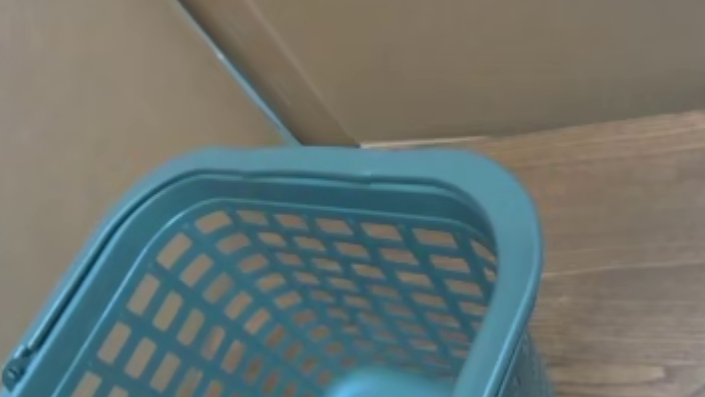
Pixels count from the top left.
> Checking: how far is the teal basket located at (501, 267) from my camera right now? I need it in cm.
Roughly 25.0cm
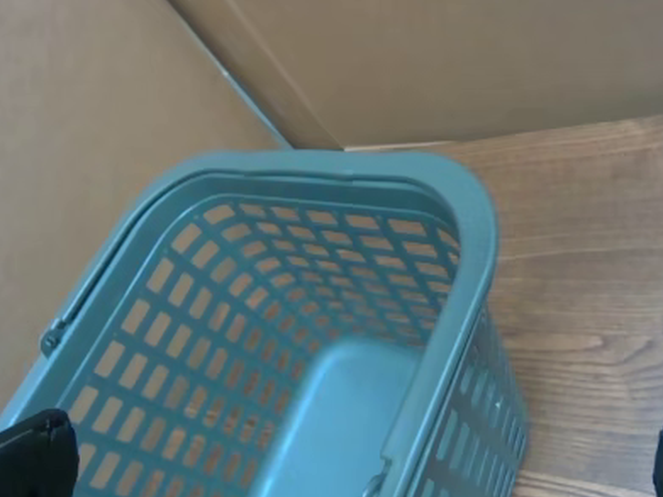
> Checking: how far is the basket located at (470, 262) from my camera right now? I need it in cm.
Roughly 24.7cm
